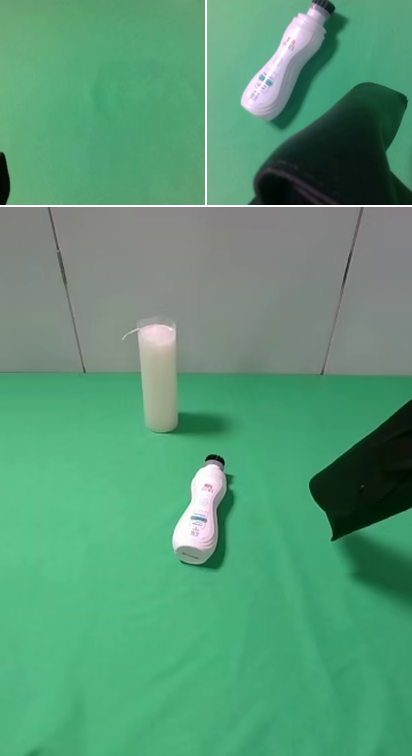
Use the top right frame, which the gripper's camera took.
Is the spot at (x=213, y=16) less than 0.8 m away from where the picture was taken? Yep
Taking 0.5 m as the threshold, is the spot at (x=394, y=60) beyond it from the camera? Nope
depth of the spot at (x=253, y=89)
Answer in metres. 0.318 m
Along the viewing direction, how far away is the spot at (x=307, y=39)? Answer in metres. 0.311 m
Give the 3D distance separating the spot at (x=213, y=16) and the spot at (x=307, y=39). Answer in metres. 0.181 m
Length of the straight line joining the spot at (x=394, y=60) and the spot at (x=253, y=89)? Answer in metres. 0.150 m
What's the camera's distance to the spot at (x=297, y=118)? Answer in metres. 0.330 m
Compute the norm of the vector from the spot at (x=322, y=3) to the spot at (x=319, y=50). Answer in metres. 0.052 m
